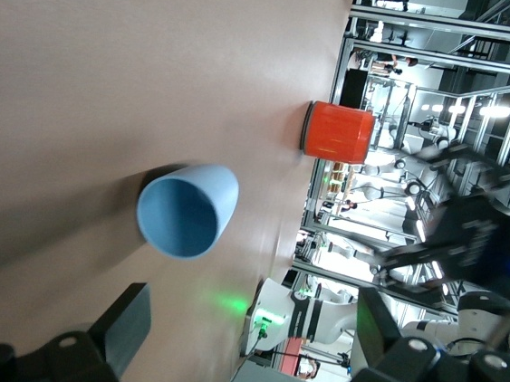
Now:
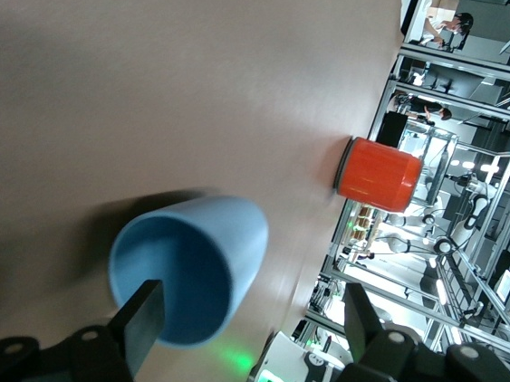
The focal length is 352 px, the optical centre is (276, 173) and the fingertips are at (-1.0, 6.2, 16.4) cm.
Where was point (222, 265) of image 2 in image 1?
[213, 212]
